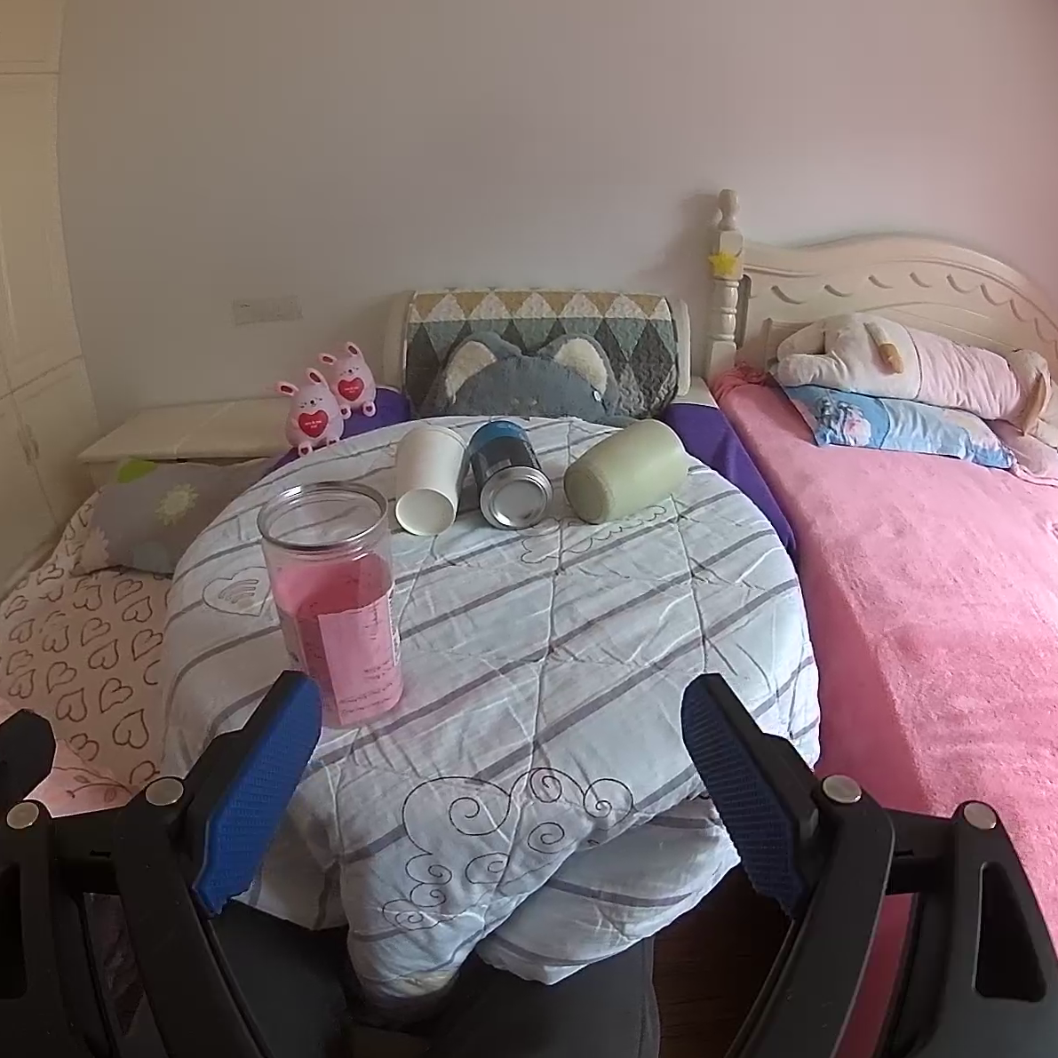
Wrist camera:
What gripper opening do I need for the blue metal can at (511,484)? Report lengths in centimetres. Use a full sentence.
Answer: The blue metal can at (511,484) is approximately 5.7 centimetres in width.
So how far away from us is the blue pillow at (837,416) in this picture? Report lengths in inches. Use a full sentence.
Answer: The camera is separated from the blue pillow at (837,416) by 39.7 inches.
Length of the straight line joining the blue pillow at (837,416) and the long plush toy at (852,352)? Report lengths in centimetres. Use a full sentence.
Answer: The distance from the blue pillow at (837,416) to the long plush toy at (852,352) is 20.4 centimetres.
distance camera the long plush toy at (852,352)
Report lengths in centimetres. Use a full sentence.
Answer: The z-distance from the camera to the long plush toy at (852,352) is 104.6 centimetres.
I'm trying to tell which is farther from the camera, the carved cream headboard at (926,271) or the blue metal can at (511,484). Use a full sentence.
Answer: When the carved cream headboard at (926,271) and the blue metal can at (511,484) are compared by camera distance, the farther is the carved cream headboard.
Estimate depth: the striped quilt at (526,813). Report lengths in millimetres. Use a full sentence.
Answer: From the lens, the striped quilt at (526,813) is about 267 millimetres away.
